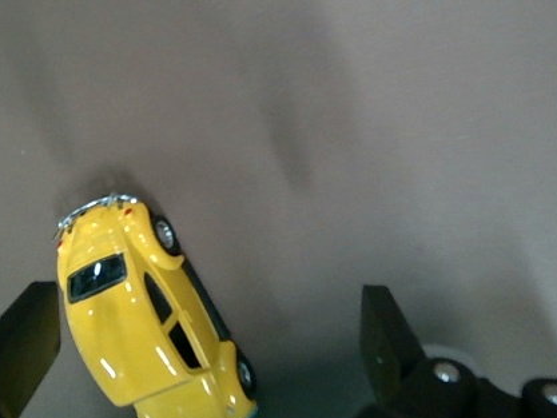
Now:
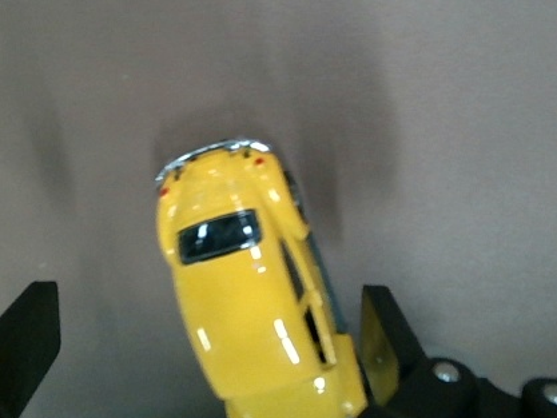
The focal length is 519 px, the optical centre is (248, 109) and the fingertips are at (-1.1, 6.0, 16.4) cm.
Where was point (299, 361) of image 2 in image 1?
[173, 369]
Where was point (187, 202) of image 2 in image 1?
[75, 251]
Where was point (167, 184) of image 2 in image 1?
[63, 237]
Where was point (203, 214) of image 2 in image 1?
[85, 261]
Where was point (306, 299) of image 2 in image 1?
[173, 318]
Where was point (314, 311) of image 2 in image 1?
[184, 327]
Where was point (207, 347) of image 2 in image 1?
[96, 365]
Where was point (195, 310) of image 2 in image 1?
[82, 338]
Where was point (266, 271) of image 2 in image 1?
[136, 301]
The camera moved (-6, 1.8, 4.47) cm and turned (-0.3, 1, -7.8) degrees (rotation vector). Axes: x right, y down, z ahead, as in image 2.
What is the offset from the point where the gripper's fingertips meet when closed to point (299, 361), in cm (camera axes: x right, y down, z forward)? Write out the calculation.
Same point in image 1: (173, 369)
Lens distortion: small
Corrected for the turn = (173, 369) rotated by (0.3, -1, 7.8) degrees = (129, 353)
Shift in x = 129 - 299 = -170 px
Pixels from centre = 129 - 248 = -119 px
Depth = (focal length * move right - pixels from centre * move ahead) / shift = (519 * (-6) - (-119) * 4.47) / (-170) = (-3114 - (-531.93)) / (-170) = -2582.07 / (-170) = 15.2 cm
Right of the camera = (x - centre x) * depth / focal length = (299 - 248) * 15.2 / 519 = 1.5 cm
Down from the camera = (y - centre y) * depth / focal length = (361 - 109) * 15.2 / 519 = 7.4 cm
From the fingertips = (right, down, depth) - fingertips = (1.5, 7.4, 15.2) - (-1.1, 6.0, 16.4) = (2.6, 1.4, -1.2) cm
Between the fingers? maybe
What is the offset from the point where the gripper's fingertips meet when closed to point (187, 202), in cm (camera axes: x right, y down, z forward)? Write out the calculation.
Same point in image 1: (75, 251)
Lens distortion: small
Corrected for the turn = (75, 251) rotated by (0.3, -1, 7.8) degrees = (48, 223)
Shift in x = 48 - 187 = -139 px
Pixels from centre = 48 - 248 = -200 px
Depth = (focal length * move right - pixels from centre * move ahead) / shift = (519 * (-6) - (-200) * 4.47) / (-139) = (-3114 - (-894)) / (-139) = -2220 / (-139) = 16.0 cm
Right of the camera = (x - centre x) * depth / focal length = (187 - 248) * 16.0 / 519 = -1.9 cm
Down from the camera = (y - centre y) * depth / focal length = (202 - 109) * 16.0 / 519 = 2.9 cm
From the fingertips = (right, down, depth) - fingertips = (-1.9, 2.9, 16.0) - (-1.1, 6.0, 16.4) = (-0.8, -3.1, -0.4) cm
Between the fingers? no
